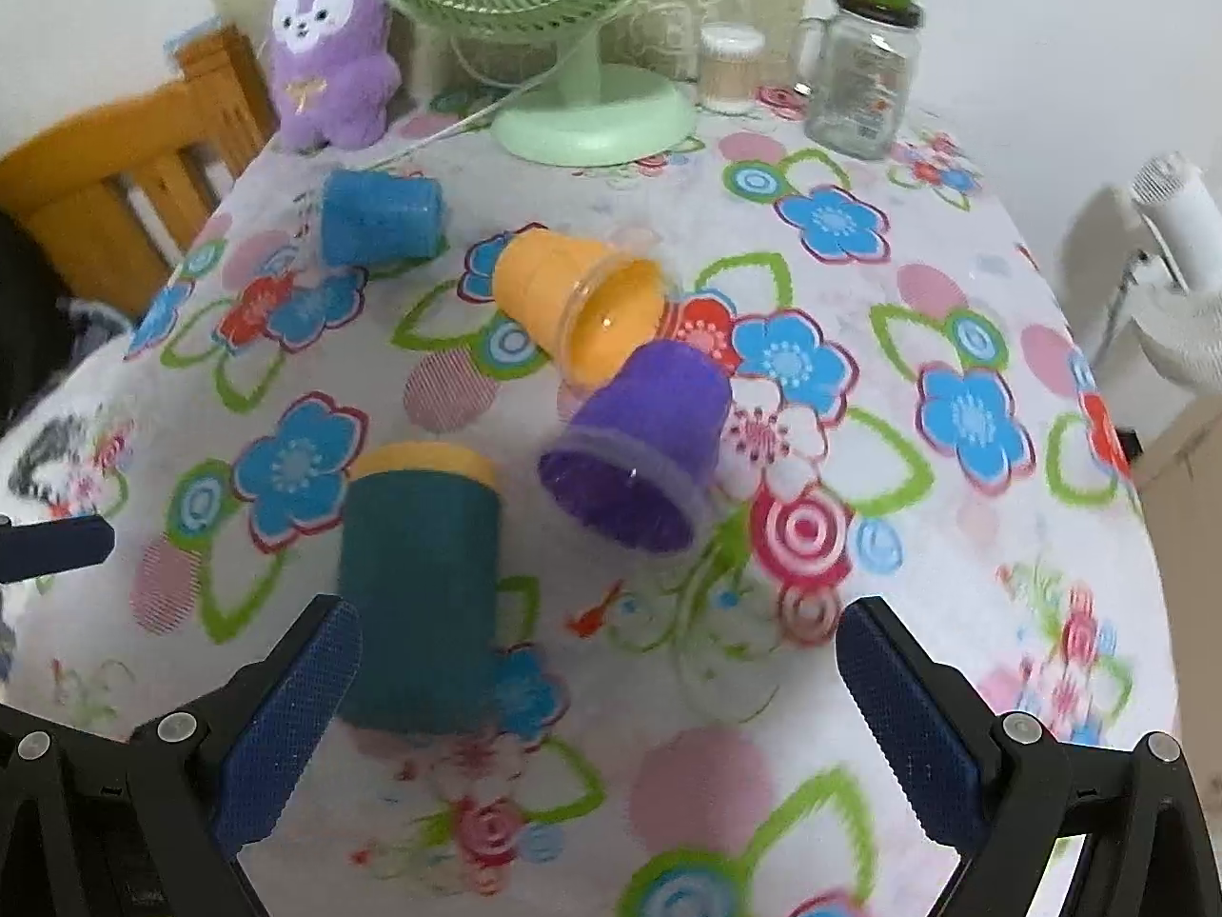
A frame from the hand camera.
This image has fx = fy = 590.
(1) Suppose the purple cup at (640,452) and the purple plush toy were shifted, keeping their distances from the camera, so it looked straight through both. Which would be at the back, the purple plush toy or the purple cup at (640,452)? Return JSON.
Solution: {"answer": "the purple plush toy"}
(2) To line the purple plush toy up horizontally with the purple cup at (640,452) in the image, which way should it not slide, right or left? Return JSON.
Solution: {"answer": "left"}
(3) If the photo is flipped horizontally, on which side of the purple plush toy would the purple cup at (640,452) appear: right or left? Return JSON.
Solution: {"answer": "left"}
(4) Ranked by vertical place in the image, with rank 1 nearest the top edge, which of the blue cup at (379,219) or the purple cup at (640,452) has the lower-numbered rank? Return JSON.
Solution: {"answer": "the blue cup"}
(5) Suppose the image is cut down the middle and the two halves trade places. Would the blue cup at (379,219) then sit in the right-hand half? Return JSON.
Solution: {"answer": "yes"}
